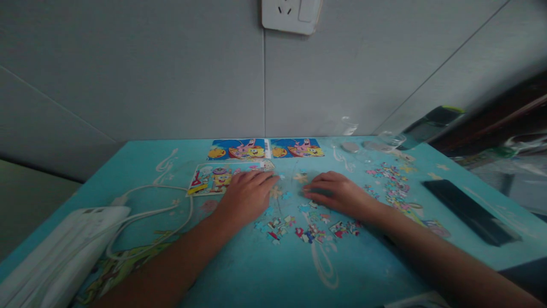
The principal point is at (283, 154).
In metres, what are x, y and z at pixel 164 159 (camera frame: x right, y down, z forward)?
(-0.293, 0.017, 0.327)

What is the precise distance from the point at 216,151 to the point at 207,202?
0.172 metres

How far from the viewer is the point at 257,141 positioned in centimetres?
40.1

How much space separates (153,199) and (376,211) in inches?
15.80

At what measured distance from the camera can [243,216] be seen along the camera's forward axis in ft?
0.684

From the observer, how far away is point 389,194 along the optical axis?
1.036 feet

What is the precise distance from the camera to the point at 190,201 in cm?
25.8

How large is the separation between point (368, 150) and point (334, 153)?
12.4 cm

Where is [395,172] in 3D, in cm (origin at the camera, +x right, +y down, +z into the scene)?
(31.3, 6.6, 37.3)

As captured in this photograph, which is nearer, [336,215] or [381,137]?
[336,215]

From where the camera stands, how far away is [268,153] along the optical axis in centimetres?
37.5

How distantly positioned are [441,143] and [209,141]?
0.945m

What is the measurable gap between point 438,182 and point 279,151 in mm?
446

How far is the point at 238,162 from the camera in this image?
340 millimetres

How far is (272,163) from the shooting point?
1.148 ft

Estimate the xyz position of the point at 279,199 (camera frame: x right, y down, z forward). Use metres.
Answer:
(-0.010, 0.126, 0.278)

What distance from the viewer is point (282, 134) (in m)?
0.428

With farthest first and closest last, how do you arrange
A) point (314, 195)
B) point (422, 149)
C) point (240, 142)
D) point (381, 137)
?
point (422, 149)
point (240, 142)
point (381, 137)
point (314, 195)

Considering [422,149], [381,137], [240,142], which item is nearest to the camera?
[381,137]

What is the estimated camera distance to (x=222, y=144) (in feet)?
1.257

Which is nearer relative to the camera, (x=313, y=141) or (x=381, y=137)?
(x=381, y=137)

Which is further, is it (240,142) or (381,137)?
(240,142)

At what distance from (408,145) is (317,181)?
407 mm
